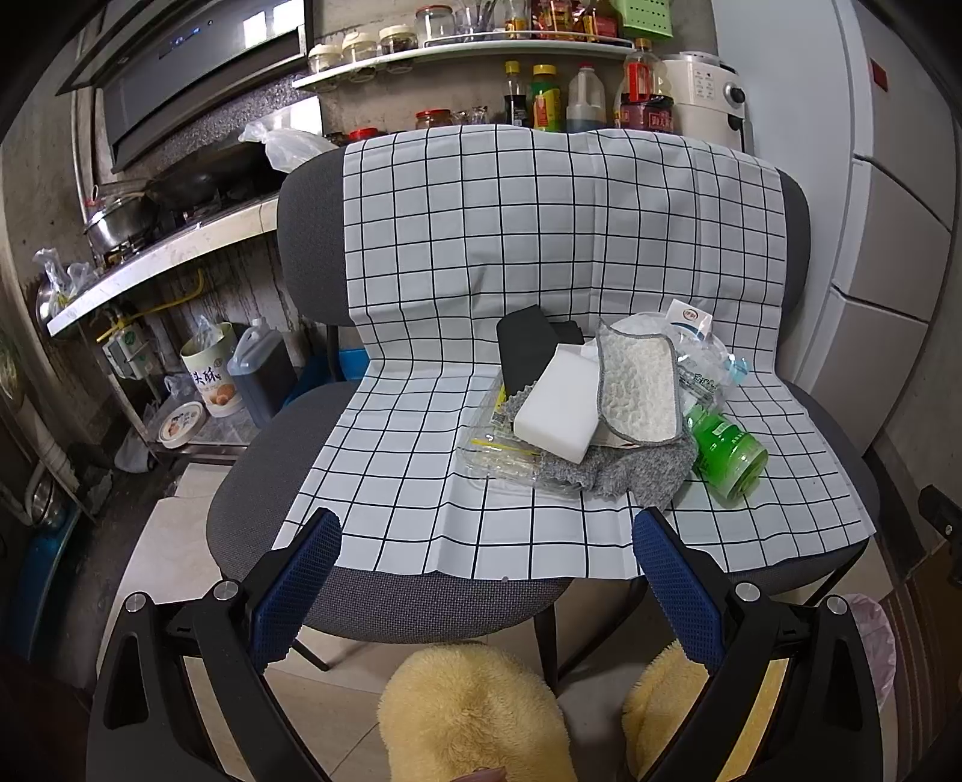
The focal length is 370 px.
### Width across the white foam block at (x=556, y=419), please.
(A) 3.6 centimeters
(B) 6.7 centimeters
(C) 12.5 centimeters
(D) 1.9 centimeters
B

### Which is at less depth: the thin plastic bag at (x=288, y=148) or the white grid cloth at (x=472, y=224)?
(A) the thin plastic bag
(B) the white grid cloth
B

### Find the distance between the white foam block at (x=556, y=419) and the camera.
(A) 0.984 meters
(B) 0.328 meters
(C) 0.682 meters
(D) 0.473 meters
B

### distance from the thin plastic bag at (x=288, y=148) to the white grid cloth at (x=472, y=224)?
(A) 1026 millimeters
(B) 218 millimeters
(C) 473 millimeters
C

